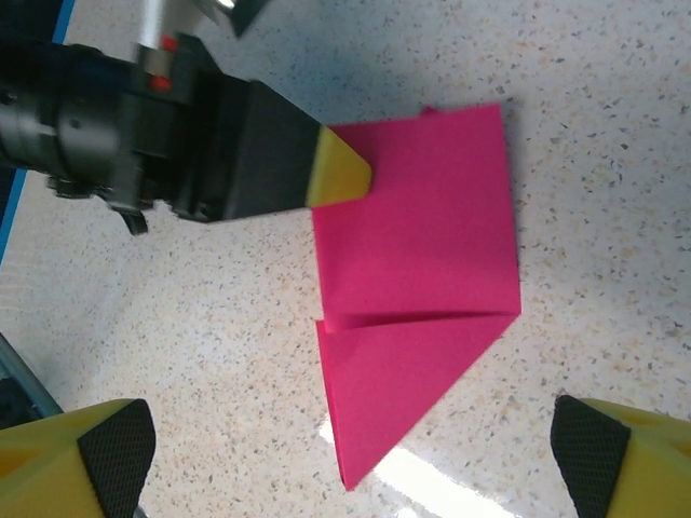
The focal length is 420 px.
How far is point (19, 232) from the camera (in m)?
0.557
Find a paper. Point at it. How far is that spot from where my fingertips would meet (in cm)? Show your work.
Where the fingertips would meet: pixel (353, 420), depth: about 9.3 cm
Paper: pixel (420, 248), depth: about 20.8 cm
Ahead = object depth - fingertip depth = 20.8 - 9.3 = 11.5 cm
Right of the fingertips: about 3.5 cm
Down from the fingertips: about -4.2 cm
Distance = sqrt(ahead^2 + right^2 + down^2) = sqrt(11.5^2 + 3.5^2 + (-4.2)^2) = 12.7 cm
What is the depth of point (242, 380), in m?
0.285
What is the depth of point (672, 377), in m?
0.158
